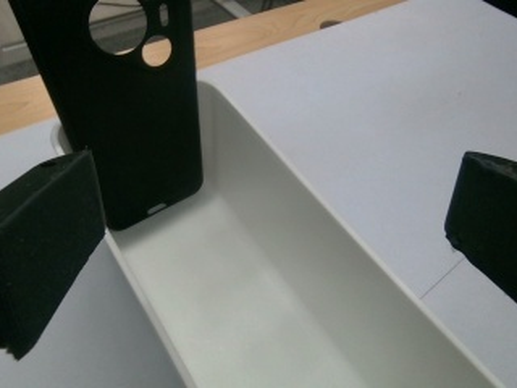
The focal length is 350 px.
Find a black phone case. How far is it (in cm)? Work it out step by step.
Pixel: (125, 101)
Opposite edges: (60, 117), (192, 61)
Apparent size = √((192 - 60)² + (117 - 61)²) = 143 px
Physical size ≈ 7.6 cm
Depth = focal length · physical size / apparent size = 350 · 7.6 / 143 = 18.6 cm
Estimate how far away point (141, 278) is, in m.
0.232
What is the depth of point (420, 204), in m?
0.297
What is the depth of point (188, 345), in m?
0.211
